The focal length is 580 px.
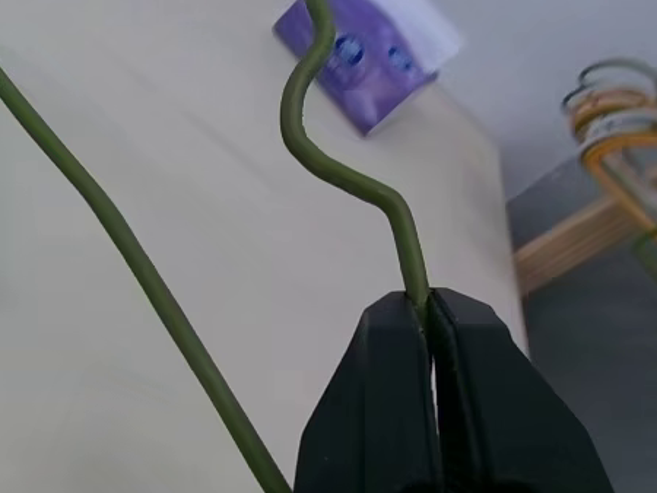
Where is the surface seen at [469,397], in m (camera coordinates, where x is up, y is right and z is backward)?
(-0.018, 0.017, -0.068)

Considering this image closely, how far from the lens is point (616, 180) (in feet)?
1.466

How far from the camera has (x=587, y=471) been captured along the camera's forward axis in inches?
2.41

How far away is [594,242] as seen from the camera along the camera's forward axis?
1.947 feet

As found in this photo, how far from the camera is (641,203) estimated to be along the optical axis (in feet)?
1.479

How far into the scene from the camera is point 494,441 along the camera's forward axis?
0.063 metres

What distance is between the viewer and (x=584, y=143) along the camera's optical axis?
45.1 centimetres

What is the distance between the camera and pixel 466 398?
0.069 m

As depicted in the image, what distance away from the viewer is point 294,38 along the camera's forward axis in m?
0.500

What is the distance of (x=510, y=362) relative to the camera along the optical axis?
74 millimetres
